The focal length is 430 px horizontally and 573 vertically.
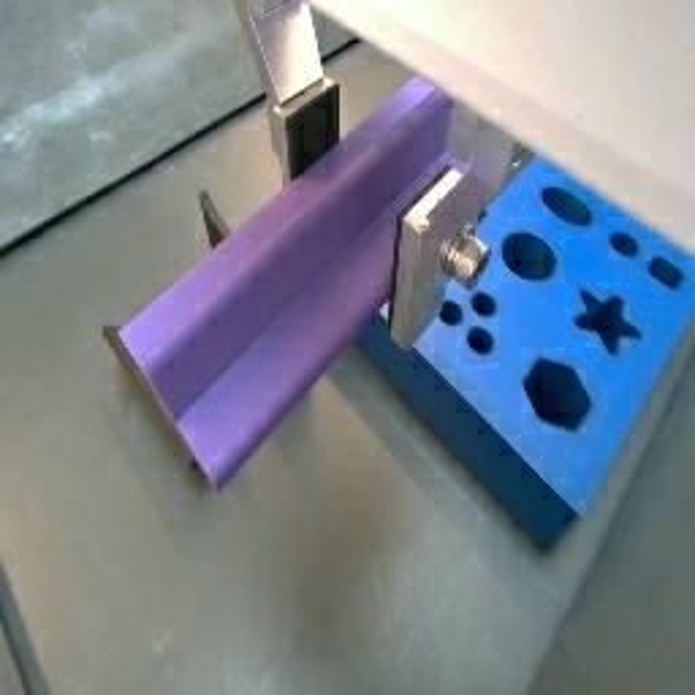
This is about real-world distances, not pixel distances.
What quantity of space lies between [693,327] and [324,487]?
0.33 metres

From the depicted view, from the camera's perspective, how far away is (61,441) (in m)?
0.31

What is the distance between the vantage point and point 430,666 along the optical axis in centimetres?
24.6

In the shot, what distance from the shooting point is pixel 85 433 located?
1.042ft

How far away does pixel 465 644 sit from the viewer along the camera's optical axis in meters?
0.25

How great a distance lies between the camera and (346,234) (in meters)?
0.13

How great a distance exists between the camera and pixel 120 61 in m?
0.45

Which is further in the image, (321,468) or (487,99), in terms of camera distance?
(321,468)

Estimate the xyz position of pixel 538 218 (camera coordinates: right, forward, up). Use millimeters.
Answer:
(168, 355, 82)

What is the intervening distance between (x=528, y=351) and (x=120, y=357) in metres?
0.29

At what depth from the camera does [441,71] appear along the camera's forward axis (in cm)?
7.4

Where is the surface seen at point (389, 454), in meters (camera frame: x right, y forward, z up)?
(0.036, 0.309, -0.059)

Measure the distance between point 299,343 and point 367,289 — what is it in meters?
0.03

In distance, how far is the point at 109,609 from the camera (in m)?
0.26

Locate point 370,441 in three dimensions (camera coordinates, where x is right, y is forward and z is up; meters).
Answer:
(0.023, 0.315, -0.052)

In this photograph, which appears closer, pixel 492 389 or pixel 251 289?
pixel 251 289

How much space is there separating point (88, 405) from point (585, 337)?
1.222 ft

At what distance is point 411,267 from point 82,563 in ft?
0.90

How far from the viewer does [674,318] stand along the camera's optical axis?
0.998 ft

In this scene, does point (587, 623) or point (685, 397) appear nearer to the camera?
point (587, 623)

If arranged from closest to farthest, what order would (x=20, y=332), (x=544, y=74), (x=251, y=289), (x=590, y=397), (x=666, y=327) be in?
(x=544, y=74), (x=251, y=289), (x=590, y=397), (x=666, y=327), (x=20, y=332)

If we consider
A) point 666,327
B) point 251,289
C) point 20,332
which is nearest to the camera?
point 251,289

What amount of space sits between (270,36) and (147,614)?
256 mm
